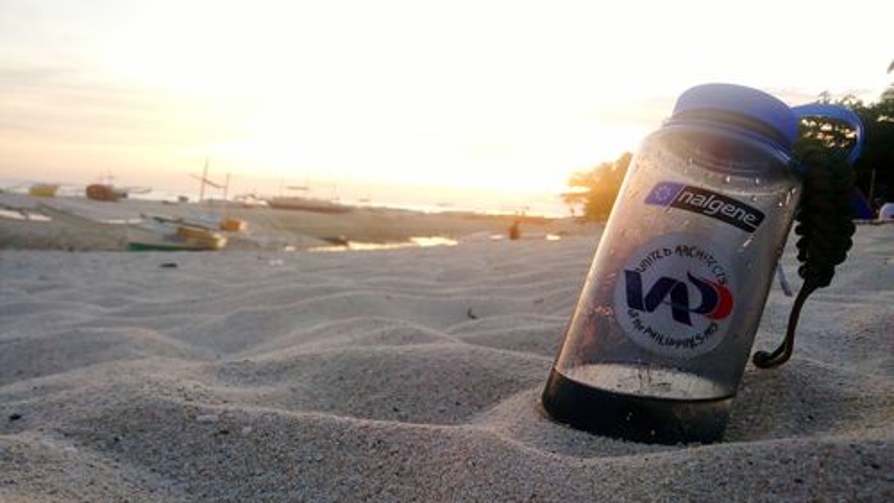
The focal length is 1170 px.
* **range to the water bottle at 682,271:** 63 cm
* **depth to the braided cord:** 66 cm
* **depth of the bottle sticker at 676,296:** 63 cm
